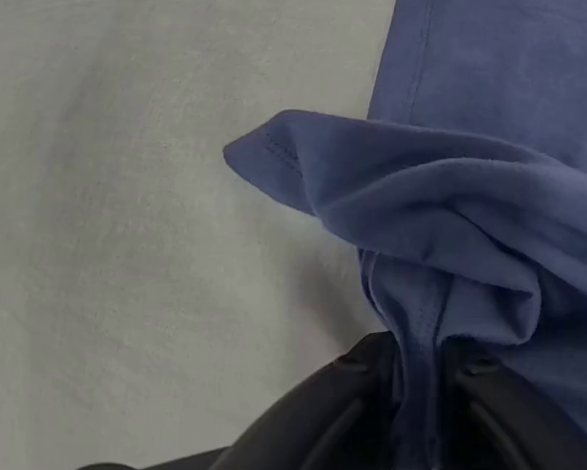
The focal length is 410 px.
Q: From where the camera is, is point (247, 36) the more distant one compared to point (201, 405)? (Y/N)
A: Y.
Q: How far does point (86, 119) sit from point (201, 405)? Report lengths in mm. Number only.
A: 159
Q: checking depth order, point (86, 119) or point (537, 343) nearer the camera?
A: point (537, 343)
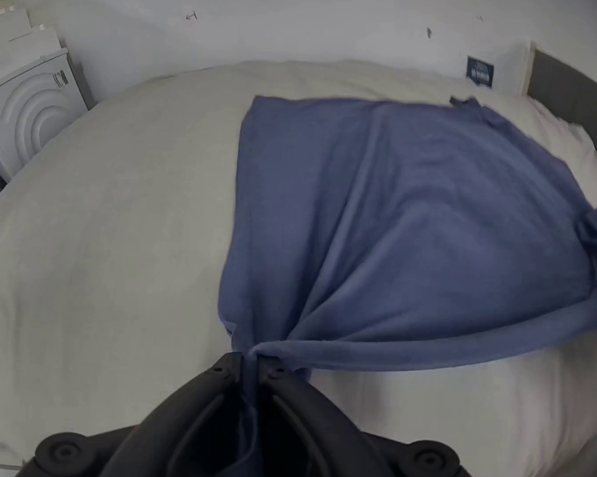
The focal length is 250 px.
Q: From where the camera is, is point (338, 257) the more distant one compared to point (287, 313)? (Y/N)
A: Y.
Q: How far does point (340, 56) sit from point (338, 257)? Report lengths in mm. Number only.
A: 1031
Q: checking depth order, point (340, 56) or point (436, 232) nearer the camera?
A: point (436, 232)
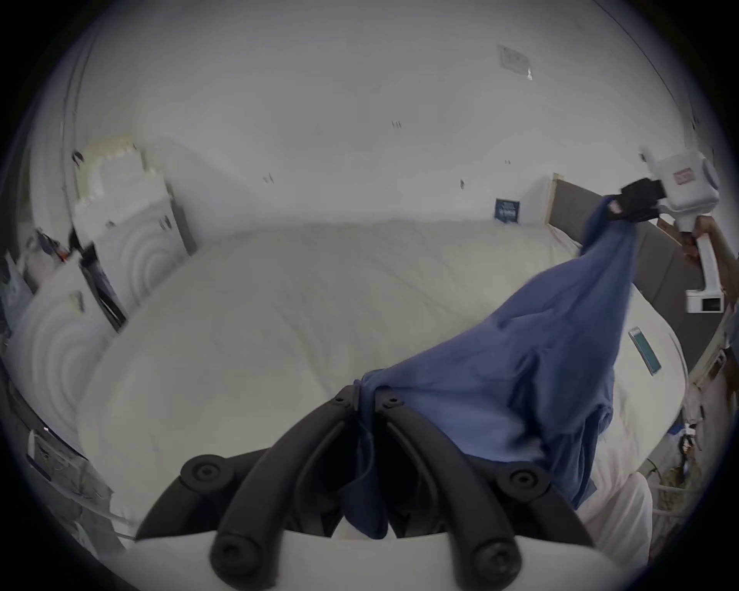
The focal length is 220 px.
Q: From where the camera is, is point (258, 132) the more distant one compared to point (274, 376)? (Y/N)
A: Y.
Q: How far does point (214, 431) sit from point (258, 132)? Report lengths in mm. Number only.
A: 1177
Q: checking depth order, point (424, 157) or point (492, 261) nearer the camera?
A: point (492, 261)
